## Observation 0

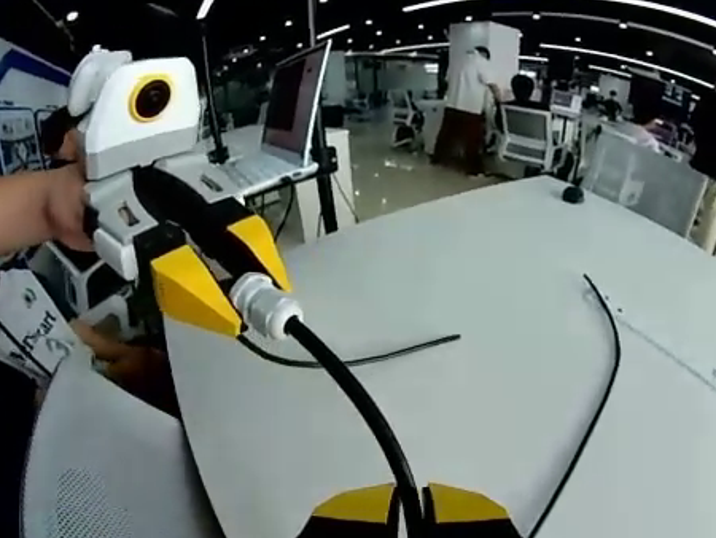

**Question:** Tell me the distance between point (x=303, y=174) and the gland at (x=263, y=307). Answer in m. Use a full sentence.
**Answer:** The Euclidean distance from point (x=303, y=174) to the gland at (x=263, y=307) measures 0.507 metres.

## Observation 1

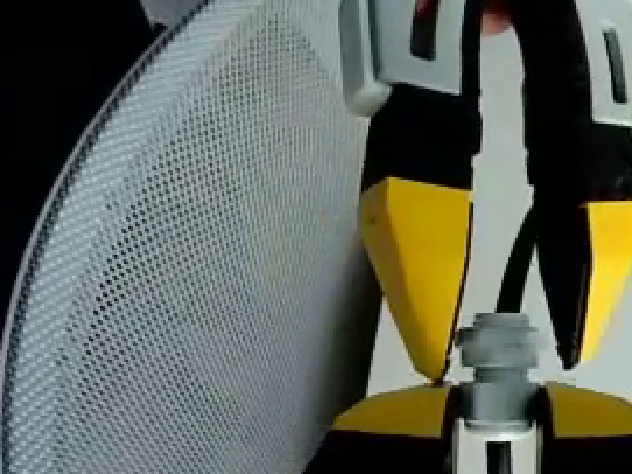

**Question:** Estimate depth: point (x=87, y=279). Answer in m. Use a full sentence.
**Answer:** The depth of point (x=87, y=279) is 0.202 metres.

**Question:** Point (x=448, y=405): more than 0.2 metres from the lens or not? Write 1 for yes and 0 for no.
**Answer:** 0

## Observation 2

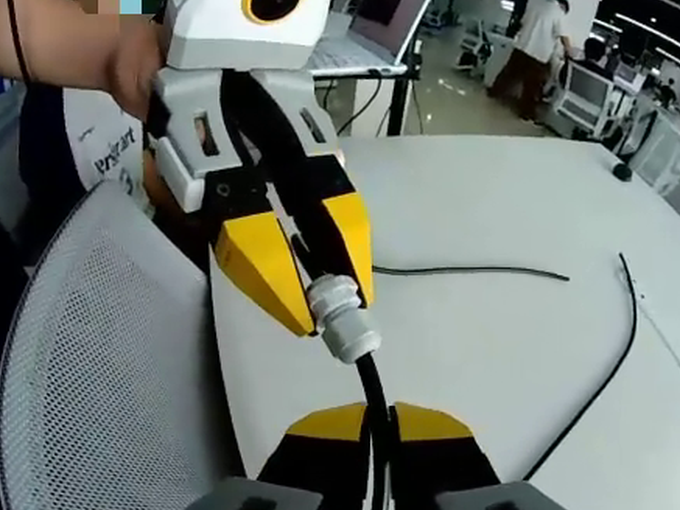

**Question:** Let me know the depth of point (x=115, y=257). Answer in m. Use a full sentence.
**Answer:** Seen from the camera, point (x=115, y=257) lies at a depth of 0.243 metres.

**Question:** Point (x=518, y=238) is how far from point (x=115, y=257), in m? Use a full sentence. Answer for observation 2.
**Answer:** A straight line from point (x=115, y=257) to point (x=518, y=238) would be 0.510 metres long.

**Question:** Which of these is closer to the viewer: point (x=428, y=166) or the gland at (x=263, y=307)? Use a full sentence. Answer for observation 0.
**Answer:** Weighing point (x=428, y=166) against the gland at (x=263, y=307) for camera distance, the nearer is the gland at (x=263, y=307).

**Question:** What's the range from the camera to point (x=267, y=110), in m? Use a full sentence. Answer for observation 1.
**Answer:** The camera sees point (x=267, y=110) at a depth of 0.271 metres.

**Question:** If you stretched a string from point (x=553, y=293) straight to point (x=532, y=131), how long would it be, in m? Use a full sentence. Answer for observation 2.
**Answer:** Measured point to point, point (x=553, y=293) and point (x=532, y=131) are 3.060 metres apart.

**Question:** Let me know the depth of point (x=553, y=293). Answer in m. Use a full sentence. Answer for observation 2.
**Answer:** From where the picture was taken, point (x=553, y=293) is about 0.374 metres away.

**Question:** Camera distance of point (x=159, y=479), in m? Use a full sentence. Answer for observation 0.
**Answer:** The range from the camera to point (x=159, y=479) is 0.249 metres.

